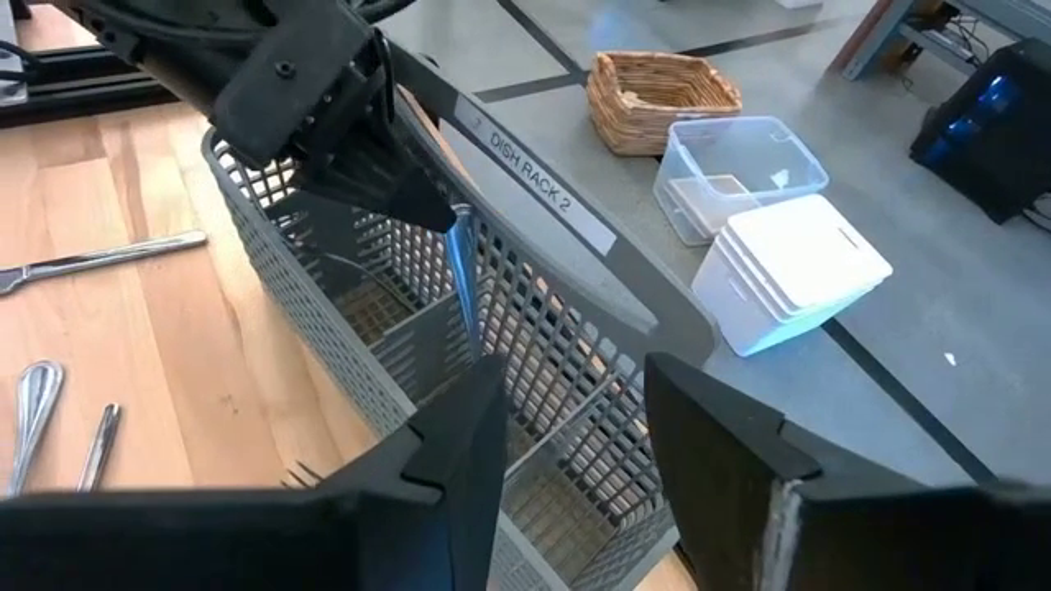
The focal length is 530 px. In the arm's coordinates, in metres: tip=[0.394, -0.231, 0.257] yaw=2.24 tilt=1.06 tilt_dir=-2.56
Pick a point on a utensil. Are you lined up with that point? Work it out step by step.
Utensil: at (45, 270)
Where the gripper would land if lowered vertically: below the image
Offset right in the image ≈ -0.320 m
Offset up in the image ≈ 0.195 m
Image right, in the arm's axes = (cos(yaw), sin(yaw)) = (cos(2.24), sin(2.24)) = (-0.620, 0.784)
Image up, in the arm's axes = (-sin(yaw), cos(yaw)) = (-0.784, -0.620)
Move = offset right × image right + offset up × image up = -0.320 × (-0.620, 0.784) + 0.195 × (-0.784, -0.620) = (0.046, -0.372) m
Goal = tip + move = (0.394, -0.231) + (0.046, -0.372) = (0.440, -0.603) m
Distance to move = √(0.046² + (-0.372)²) = 0.375 m
Lined up (within 0.02 m)? 0.375 ≥ 0.02, so no
